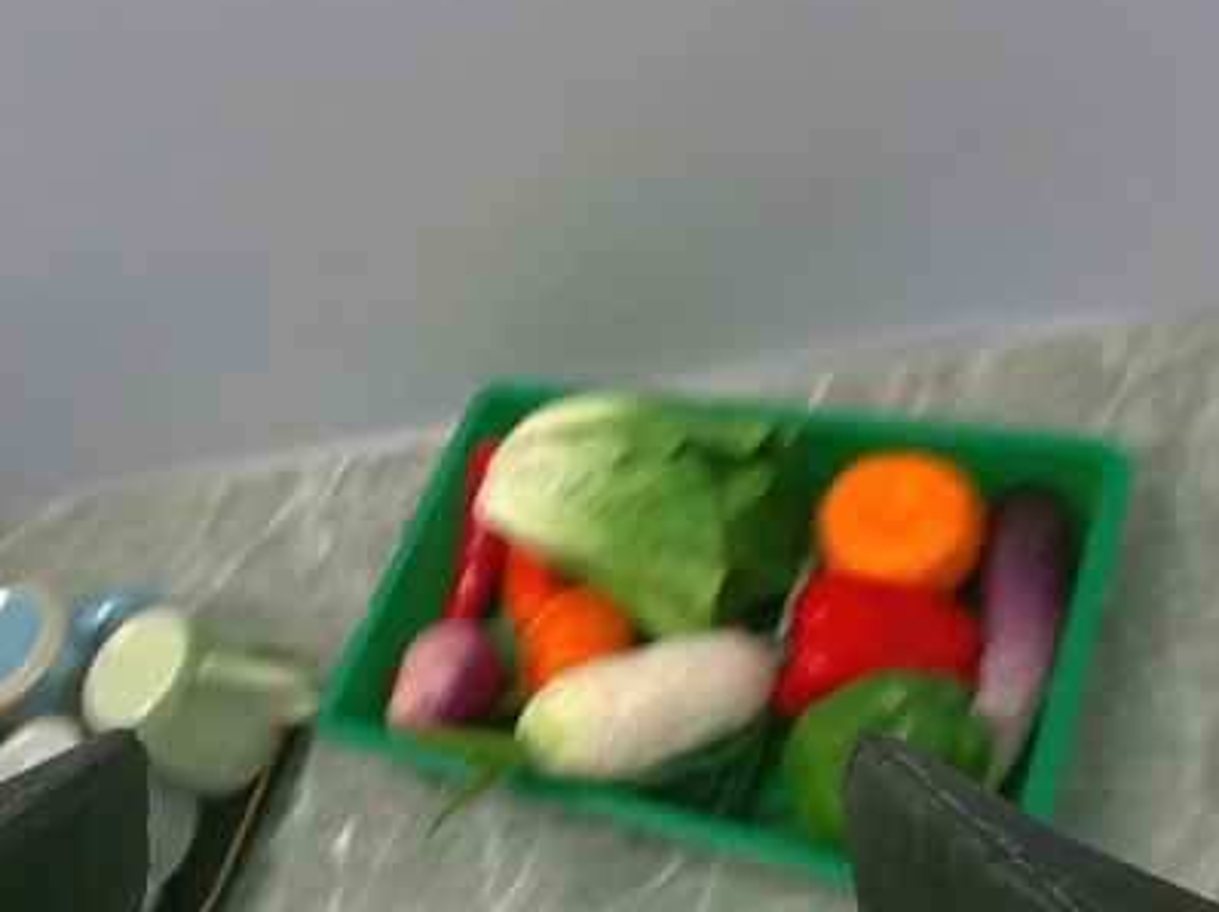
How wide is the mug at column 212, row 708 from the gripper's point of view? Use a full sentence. A grasp on the mug at column 212, row 708 requires a jaw opening of about 11.1 cm.
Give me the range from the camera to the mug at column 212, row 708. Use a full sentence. The mug at column 212, row 708 lies at roughly 67.6 cm from the camera.
